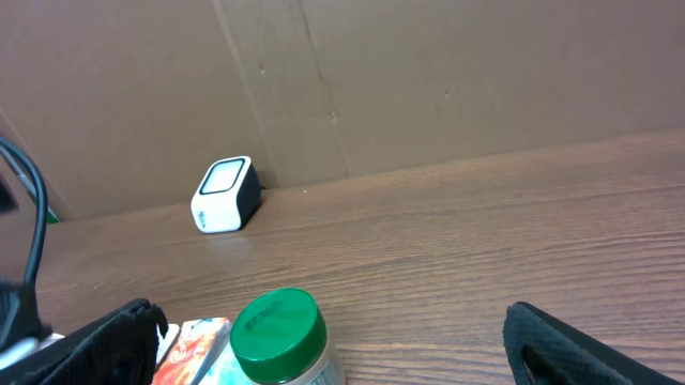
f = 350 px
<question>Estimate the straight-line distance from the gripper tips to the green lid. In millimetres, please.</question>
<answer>160</answer>
